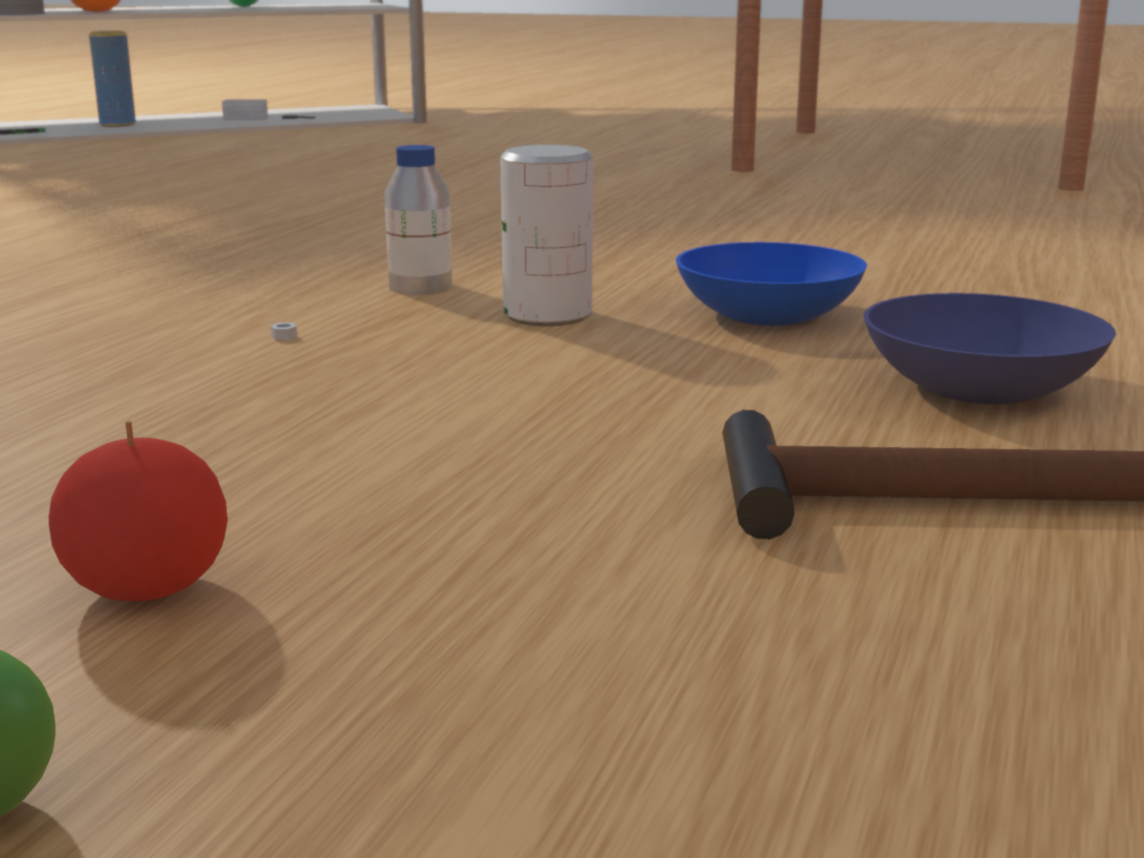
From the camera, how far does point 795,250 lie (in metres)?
1.06

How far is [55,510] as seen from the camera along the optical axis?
55.2cm

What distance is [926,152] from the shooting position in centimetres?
181.4

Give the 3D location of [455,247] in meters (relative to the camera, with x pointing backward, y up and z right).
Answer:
(-1.247, 0.166, -0.107)

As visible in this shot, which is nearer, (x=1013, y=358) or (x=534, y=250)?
(x=1013, y=358)

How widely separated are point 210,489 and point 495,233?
775mm

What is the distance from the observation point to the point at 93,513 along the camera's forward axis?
54.1cm

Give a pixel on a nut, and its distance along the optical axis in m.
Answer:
(284,331), 0.953 m

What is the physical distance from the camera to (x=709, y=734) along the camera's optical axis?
0.48m

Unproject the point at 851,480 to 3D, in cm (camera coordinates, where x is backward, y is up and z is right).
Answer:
(-67.0, -2.5, 13.7)

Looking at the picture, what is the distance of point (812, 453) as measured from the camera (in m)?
0.67

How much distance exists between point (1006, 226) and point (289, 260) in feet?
2.26

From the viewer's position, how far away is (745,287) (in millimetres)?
949

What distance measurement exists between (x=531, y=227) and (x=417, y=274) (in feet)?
0.47

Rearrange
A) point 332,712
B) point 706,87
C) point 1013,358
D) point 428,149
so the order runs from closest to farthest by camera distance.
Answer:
1. point 332,712
2. point 1013,358
3. point 428,149
4. point 706,87

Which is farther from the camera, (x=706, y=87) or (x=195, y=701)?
(x=706, y=87)

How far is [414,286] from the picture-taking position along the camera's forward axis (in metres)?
1.08

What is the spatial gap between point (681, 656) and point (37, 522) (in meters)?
0.33

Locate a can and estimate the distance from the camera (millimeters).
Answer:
[547, 234], 963 millimeters
